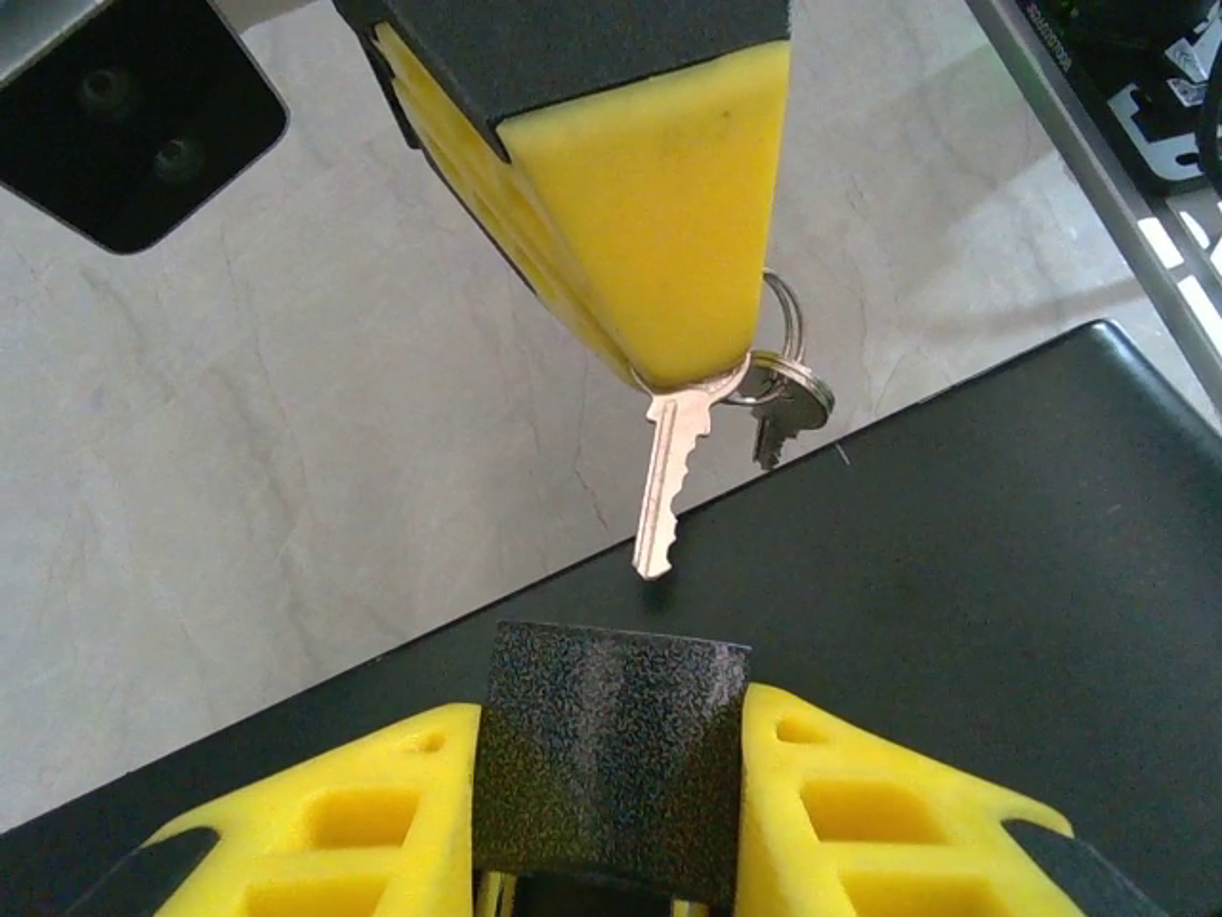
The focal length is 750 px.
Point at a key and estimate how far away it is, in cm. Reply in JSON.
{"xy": [804, 405], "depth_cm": 11.7}
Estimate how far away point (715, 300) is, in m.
0.097
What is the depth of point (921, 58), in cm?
36.7
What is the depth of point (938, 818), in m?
0.064
